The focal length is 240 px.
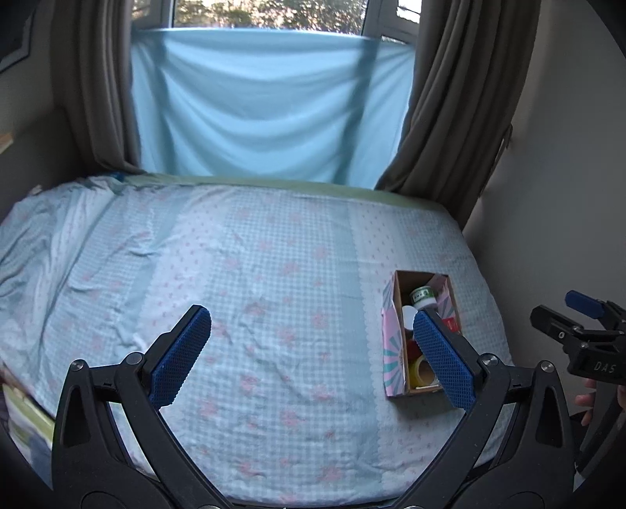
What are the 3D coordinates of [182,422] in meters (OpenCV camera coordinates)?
(-0.289, 0.403, 0.366)

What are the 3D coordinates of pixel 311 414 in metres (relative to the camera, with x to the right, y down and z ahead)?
(-0.002, 0.385, 0.438)

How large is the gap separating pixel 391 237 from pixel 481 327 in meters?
0.464

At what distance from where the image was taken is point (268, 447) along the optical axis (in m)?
0.369

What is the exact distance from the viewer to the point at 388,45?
74.5cm

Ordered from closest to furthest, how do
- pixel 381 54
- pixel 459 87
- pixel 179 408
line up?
pixel 179 408
pixel 459 87
pixel 381 54

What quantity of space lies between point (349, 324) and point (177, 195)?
31.33 inches

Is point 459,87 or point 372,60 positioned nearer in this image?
point 459,87

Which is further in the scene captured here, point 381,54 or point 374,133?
point 374,133

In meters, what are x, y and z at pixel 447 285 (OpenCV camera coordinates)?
(0.387, 0.127, 0.610)

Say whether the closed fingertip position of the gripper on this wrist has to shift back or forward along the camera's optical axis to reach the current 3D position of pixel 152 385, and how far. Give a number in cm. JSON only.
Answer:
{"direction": "back", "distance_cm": 7.4}

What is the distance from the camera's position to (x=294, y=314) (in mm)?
610

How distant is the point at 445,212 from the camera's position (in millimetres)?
1006

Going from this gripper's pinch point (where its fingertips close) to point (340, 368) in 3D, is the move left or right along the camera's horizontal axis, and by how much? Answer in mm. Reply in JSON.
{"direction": "right", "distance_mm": 69}

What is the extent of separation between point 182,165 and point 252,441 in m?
1.302

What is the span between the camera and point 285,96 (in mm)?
942

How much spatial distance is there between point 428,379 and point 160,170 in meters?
1.571

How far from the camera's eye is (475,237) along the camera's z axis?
101.8 centimetres

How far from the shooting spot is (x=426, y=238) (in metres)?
0.866

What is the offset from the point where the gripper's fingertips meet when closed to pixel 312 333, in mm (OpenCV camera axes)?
(0, 197, 451)

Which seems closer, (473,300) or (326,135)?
(473,300)

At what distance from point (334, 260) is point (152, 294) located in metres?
0.561

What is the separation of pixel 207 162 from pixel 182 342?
1274 mm

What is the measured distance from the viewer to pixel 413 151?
90.0 cm

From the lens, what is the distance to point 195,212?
31.71 inches

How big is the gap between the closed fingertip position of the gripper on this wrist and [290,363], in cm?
46.8

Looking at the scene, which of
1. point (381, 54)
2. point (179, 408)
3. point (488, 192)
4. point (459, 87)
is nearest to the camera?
point (179, 408)
